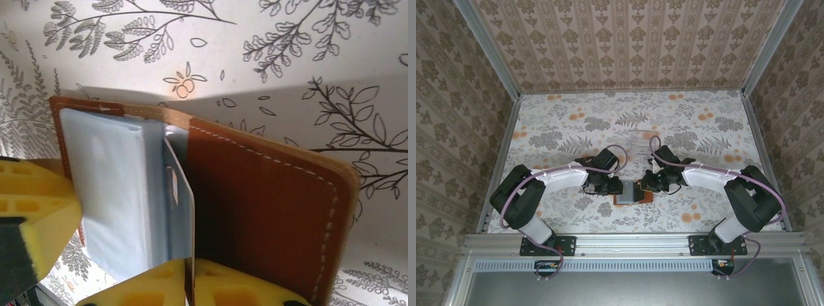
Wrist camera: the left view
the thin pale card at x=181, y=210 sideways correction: Left 0.003 meters.
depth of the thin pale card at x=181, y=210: 0.101 meters.
